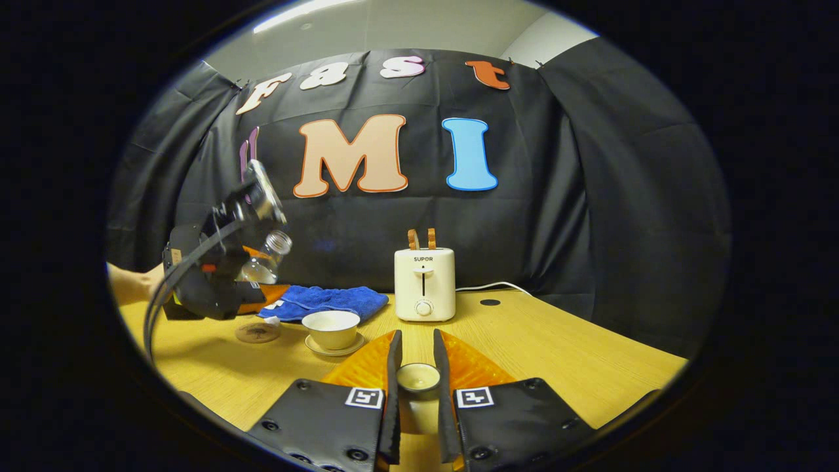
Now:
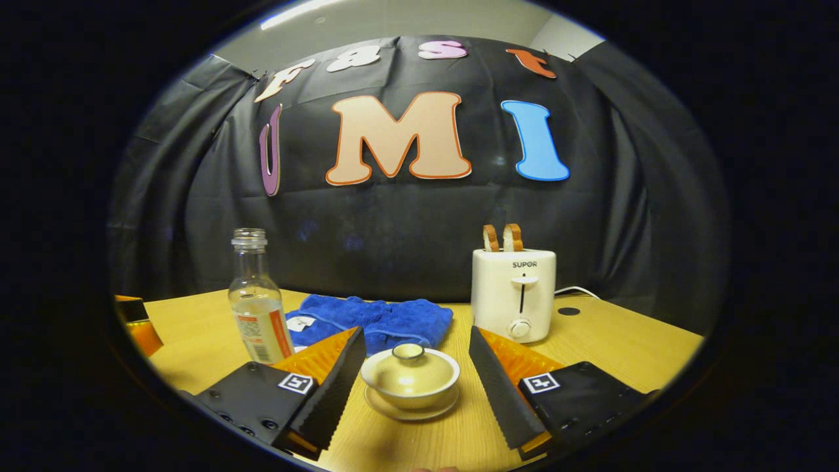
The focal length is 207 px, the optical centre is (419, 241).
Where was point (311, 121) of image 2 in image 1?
[283, 138]
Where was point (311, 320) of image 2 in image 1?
[281, 302]
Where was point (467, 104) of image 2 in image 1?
[411, 124]
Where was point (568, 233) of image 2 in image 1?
[494, 235]
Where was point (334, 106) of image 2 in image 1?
[301, 129]
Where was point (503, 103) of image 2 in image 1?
[444, 121]
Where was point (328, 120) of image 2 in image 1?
[297, 139]
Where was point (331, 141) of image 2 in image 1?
[298, 159]
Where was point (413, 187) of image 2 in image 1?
[361, 198]
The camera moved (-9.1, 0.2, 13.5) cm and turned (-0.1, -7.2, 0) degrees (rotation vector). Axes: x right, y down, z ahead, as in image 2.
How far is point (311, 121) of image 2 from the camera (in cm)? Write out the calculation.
In image 1: (283, 138)
Lens distortion: too large to triangulate
Estimated depth ≈ 50.7 cm
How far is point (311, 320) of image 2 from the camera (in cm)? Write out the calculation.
In image 1: (281, 302)
Lens distortion: too large to triangulate
Estimated depth ≈ 36.7 cm
